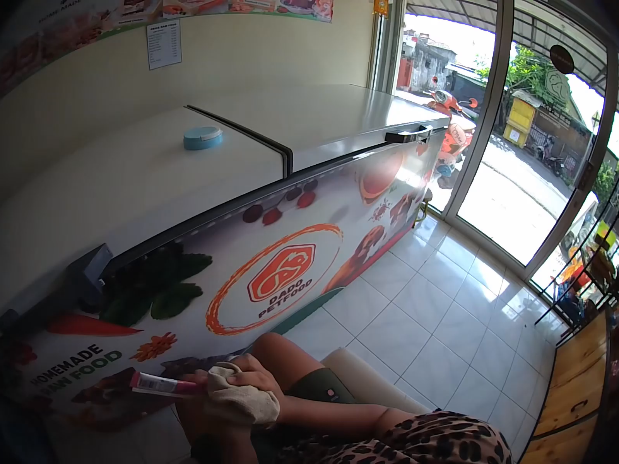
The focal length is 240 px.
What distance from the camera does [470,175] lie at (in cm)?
139.3

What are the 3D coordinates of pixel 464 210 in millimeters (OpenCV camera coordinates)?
(1427, -196, 1844)

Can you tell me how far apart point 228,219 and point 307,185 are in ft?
0.649

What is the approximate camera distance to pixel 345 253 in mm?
903

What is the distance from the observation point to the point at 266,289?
658 millimetres

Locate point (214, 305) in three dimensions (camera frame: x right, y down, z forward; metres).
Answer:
(-0.234, 0.180, 0.531)

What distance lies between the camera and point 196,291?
46.6 cm

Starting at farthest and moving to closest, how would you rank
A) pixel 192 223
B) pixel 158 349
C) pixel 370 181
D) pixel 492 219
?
pixel 492 219
pixel 370 181
pixel 158 349
pixel 192 223

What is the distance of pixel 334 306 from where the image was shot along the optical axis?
111.0 cm

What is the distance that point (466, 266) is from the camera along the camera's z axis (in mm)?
1413

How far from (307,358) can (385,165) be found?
0.639 meters

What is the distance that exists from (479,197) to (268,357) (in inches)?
111.52

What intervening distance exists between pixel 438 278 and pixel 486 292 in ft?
1.406

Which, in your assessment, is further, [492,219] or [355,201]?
[492,219]

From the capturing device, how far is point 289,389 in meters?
0.444

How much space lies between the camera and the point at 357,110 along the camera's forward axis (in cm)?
178.3

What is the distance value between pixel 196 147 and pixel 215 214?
0.545 ft

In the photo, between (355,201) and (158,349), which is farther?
(355,201)

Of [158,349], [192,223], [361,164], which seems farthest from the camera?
[361,164]

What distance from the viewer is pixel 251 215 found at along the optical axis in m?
0.458

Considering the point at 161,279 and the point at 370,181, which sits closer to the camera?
the point at 161,279

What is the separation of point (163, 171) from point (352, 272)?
931 mm

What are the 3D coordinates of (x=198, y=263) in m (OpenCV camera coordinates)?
(-0.219, 0.062, 0.430)
